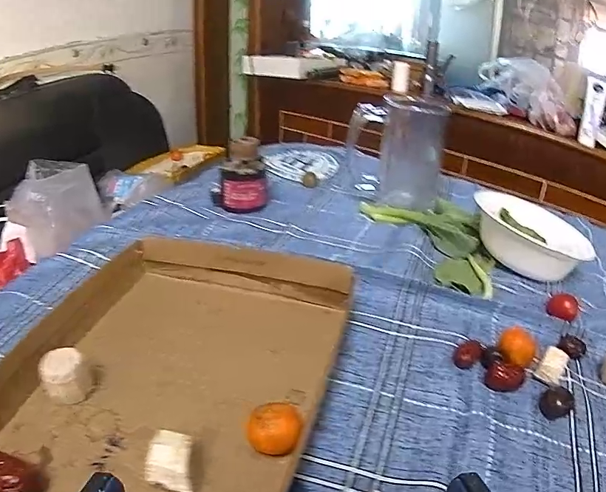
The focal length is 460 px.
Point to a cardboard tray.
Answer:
[215, 276]

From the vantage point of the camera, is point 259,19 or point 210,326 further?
point 259,19

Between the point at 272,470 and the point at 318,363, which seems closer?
the point at 272,470

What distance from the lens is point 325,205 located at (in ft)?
1.938

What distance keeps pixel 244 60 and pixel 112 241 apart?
1028 millimetres

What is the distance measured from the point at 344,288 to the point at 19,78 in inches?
52.27

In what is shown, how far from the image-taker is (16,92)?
43.17 inches

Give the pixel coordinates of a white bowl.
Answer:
[536, 239]

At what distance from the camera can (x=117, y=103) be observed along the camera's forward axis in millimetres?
1294

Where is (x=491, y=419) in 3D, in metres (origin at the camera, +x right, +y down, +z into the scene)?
(0.133, 0.114, 0.278)

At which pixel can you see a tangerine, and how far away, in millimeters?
(274, 428), 234 millimeters

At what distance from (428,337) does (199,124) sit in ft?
4.724

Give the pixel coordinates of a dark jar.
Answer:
(242, 188)

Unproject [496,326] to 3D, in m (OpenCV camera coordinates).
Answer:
(0.176, 0.065, 0.380)

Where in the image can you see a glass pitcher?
(411, 158)

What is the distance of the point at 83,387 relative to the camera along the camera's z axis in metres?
0.268

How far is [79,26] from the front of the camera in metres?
1.305

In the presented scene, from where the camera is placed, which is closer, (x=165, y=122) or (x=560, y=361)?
(x=560, y=361)

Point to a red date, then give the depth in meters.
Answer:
[12,476], 0.187 meters

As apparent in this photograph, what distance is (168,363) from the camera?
309mm

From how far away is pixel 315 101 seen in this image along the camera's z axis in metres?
1.256

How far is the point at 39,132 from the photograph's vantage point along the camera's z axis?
1086mm

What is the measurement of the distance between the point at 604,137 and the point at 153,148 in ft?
4.276
